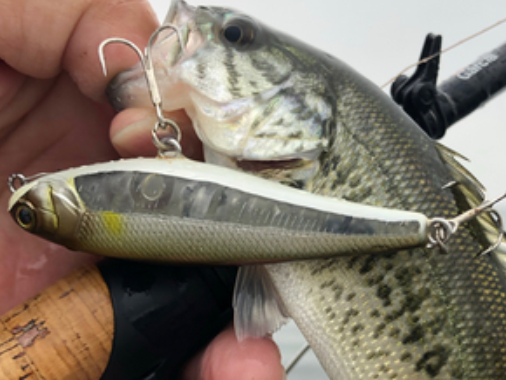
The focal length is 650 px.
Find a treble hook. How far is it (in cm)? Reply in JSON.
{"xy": [152, 88], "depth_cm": 14.4}
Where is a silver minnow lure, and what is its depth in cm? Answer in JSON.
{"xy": [201, 217], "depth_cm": 13.3}
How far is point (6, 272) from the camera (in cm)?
19.2
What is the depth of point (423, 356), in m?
0.154
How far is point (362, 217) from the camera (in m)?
0.133
